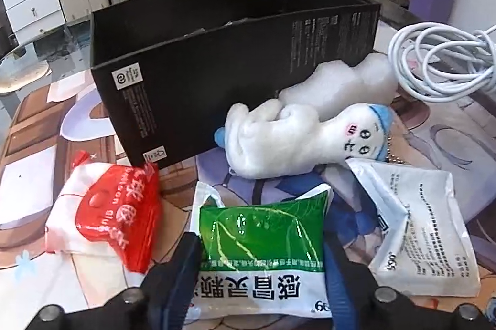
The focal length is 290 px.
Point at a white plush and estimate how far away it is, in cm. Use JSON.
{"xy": [274, 139], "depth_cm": 14.0}
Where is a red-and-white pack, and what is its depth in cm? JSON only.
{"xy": [107, 211], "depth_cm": 11.7}
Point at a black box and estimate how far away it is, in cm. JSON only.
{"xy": [176, 56], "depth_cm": 12.5}
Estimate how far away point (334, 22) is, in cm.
15.6
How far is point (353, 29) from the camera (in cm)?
16.7
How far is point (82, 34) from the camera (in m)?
1.463
